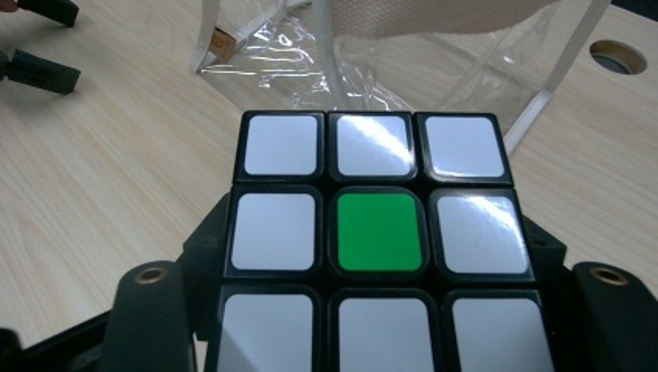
Question: If I'm looking through this camera, how far away is point (359, 191)?
A. 12.8 centimetres B. 7.3 centimetres
Answer: B

Question: point (351, 92) or point (467, 285) nearer to camera
A. point (351, 92) B. point (467, 285)
Answer: B

Question: What's the camera depth reading for point (141, 188)?
A. 23.5 centimetres B. 5.9 centimetres C. 9.4 centimetres D. 14.9 centimetres
Answer: A

Question: What's the camera depth reading for point (592, 148)?
A. 18.4 centimetres B. 37.3 centimetres C. 26.2 centimetres
Answer: C

Question: how far point (579, 197) from point (359, 191)
A. 23.9 centimetres B. 11.4 centimetres
Answer: A

Question: Is point (498, 98) less than 40 centimetres from the camera?
A. No B. Yes
Answer: B

